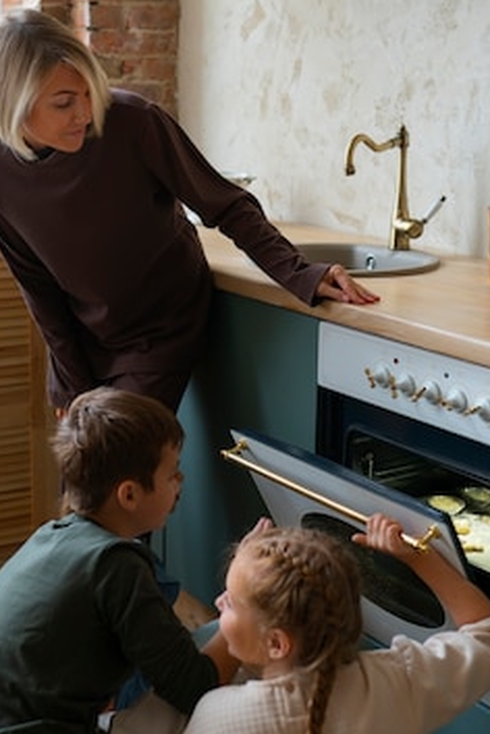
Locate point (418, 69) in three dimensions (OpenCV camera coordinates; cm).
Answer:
(36, -62, 264)

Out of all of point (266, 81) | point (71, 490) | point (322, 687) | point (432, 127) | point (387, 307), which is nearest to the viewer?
point (322, 687)

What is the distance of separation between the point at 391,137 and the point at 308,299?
28.1 inches

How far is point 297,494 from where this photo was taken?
2075 millimetres

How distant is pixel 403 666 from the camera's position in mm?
1598

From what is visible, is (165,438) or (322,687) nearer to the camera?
(322,687)

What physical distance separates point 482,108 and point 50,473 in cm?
145

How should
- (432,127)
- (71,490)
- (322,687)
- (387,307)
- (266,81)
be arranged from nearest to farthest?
(322,687) < (71,490) < (387,307) < (432,127) < (266,81)

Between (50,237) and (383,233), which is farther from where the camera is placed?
(383,233)

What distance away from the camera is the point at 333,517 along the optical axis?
205 centimetres

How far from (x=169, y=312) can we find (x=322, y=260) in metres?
0.44

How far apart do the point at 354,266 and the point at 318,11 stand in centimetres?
63

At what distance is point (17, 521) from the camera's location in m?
3.25

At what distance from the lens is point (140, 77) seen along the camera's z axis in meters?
3.43

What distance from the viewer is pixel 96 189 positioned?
90.1 inches

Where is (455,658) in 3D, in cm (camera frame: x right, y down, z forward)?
(27, 38, 165)

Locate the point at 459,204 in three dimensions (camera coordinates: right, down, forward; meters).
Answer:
(0.44, -0.33, 2.60)

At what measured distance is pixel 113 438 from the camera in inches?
68.1

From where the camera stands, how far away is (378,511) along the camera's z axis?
6.02 feet

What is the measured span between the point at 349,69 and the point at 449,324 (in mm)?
1068

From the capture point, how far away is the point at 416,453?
2.06 m

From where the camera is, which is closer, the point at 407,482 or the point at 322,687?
the point at 322,687

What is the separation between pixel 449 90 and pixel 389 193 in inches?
11.7
